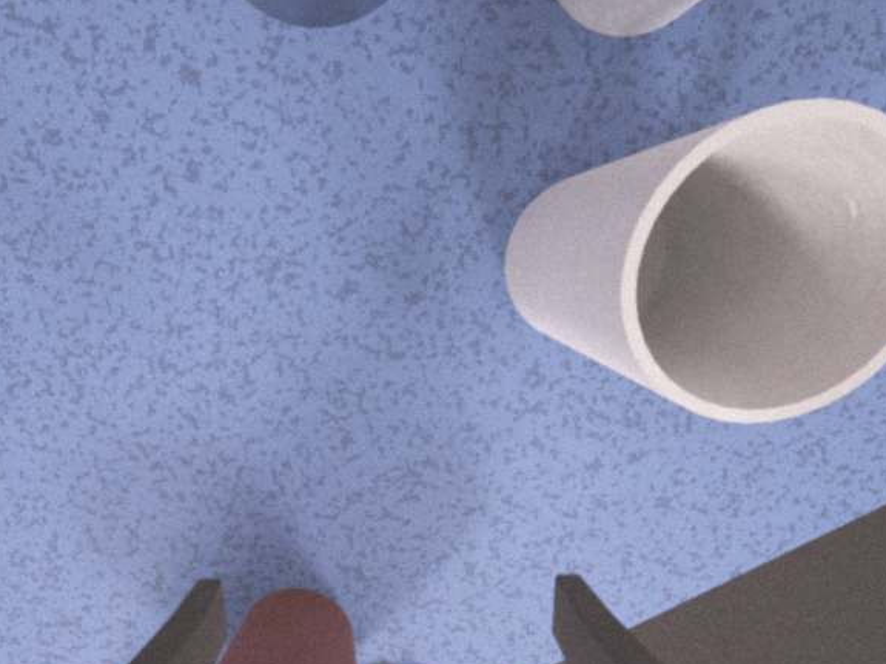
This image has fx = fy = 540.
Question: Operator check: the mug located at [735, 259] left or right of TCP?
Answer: right

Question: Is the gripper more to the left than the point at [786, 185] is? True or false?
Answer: true

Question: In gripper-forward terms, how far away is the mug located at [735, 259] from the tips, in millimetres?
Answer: 42mm

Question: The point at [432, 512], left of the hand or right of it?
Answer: right

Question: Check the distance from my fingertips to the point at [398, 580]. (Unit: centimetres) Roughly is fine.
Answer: 11cm

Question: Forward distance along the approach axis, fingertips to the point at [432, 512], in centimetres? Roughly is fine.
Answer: 10cm

